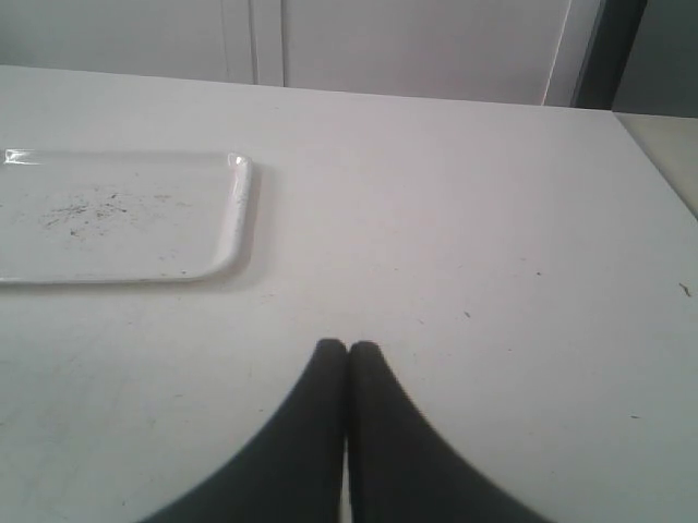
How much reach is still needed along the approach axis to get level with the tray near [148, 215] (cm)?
33.0 cm.
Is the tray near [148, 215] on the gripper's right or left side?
The tray near [148, 215]? left.
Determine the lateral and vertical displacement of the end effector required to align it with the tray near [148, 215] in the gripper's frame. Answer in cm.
Shift 16.2 cm to the left and 6.8 cm down.
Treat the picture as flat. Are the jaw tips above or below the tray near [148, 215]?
In the picture, the jaw tips are below the tray near [148, 215].
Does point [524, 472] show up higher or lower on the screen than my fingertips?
In the photo, point [524, 472] appears lower than the fingertips.
